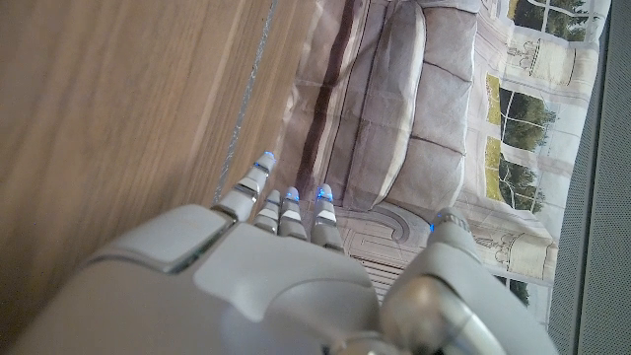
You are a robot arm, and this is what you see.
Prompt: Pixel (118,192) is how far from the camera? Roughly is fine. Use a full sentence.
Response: The range from the camera to pixel (118,192) is 13 cm.

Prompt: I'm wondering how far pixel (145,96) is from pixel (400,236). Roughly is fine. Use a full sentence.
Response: The vector from pixel (400,236) to pixel (145,96) has a length of 56 cm.

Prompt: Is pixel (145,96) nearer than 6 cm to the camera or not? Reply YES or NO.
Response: NO

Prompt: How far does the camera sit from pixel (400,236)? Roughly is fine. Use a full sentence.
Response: Looking through the camera, pixel (400,236) is about 57 cm away.

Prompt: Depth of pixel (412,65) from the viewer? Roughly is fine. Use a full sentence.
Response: From the viewpoint of this photo, pixel (412,65) is 53 cm away.

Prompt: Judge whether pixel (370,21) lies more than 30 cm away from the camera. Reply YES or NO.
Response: YES

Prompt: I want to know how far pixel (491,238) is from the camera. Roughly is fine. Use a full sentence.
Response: Pixel (491,238) appears at a camera distance of 58 cm.

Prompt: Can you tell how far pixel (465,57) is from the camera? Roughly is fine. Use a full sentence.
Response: The range from the camera to pixel (465,57) is 56 cm.

